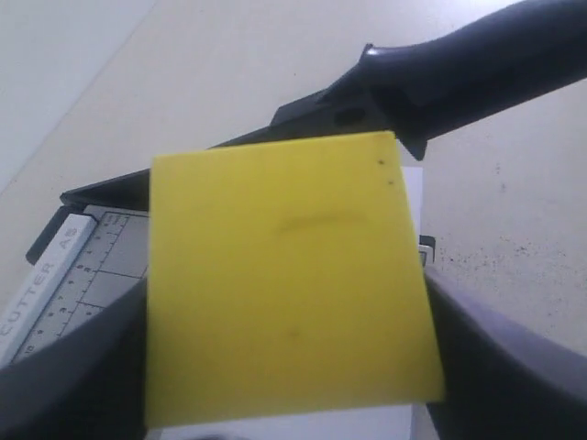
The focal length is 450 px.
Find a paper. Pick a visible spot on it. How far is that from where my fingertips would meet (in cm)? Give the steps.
Where the fingertips would meet: at (297, 319), depth ~ 12.0 cm
Paper: at (288, 302), depth ~ 10.0 cm
Ahead = object depth - fingertip depth = 10.0 - 12.0 = -2.0 cm
Right of the fingertips ~ -0.2 cm
Down from the fingertips ~ -0.9 cm
Distance = sqrt(ahead**2 + right**2 + down**2) = sqrt((-2.0)**2 + (-0.2)**2 + (-0.9)**2) = 2.2 cm
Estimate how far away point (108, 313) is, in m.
0.091
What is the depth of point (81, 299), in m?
0.261
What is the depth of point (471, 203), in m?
0.281
